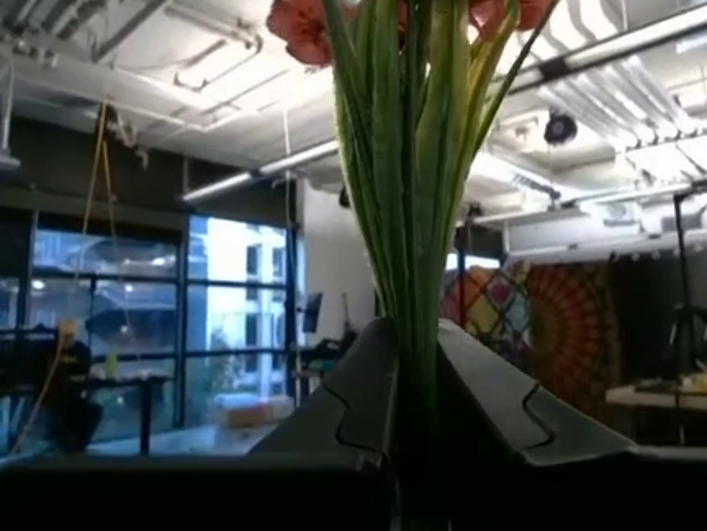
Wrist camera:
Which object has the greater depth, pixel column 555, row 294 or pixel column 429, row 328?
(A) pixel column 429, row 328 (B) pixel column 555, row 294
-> (B)
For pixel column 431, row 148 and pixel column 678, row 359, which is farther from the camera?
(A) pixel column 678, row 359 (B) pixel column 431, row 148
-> (A)
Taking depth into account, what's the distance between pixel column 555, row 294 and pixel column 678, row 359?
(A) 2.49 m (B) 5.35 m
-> (A)
